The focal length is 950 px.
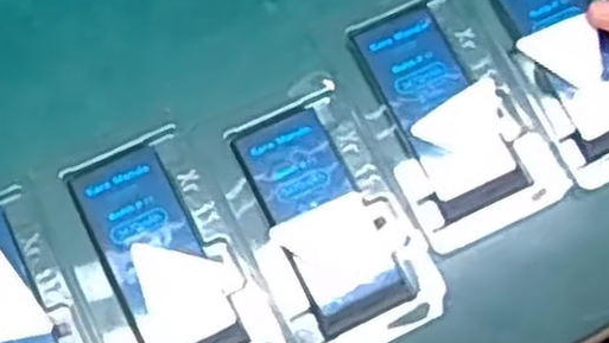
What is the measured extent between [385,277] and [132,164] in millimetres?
127

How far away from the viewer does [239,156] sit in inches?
17.60

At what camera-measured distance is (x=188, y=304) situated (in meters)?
0.425

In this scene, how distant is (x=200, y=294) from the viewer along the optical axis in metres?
0.426

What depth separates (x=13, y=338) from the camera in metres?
0.410

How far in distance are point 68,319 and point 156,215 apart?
0.200ft

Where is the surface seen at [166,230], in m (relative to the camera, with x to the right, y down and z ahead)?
(-0.063, 0.027, 0.431)

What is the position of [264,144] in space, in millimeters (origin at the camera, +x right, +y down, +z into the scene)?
(-19, -13, 449)

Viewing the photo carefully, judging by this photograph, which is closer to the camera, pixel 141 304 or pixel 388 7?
pixel 141 304

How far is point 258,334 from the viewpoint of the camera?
42.5cm

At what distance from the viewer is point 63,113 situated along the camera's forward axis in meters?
0.440

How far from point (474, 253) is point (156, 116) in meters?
0.161

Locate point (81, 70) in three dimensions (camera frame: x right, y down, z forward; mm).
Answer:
(-107, -48, 447)

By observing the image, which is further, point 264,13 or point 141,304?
point 264,13

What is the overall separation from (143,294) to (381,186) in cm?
12.1

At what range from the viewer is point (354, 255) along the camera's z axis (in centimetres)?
44.0

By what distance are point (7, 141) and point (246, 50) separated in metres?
0.122

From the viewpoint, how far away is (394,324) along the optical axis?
0.432m

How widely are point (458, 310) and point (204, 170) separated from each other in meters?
0.131

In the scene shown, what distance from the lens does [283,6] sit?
47.1cm
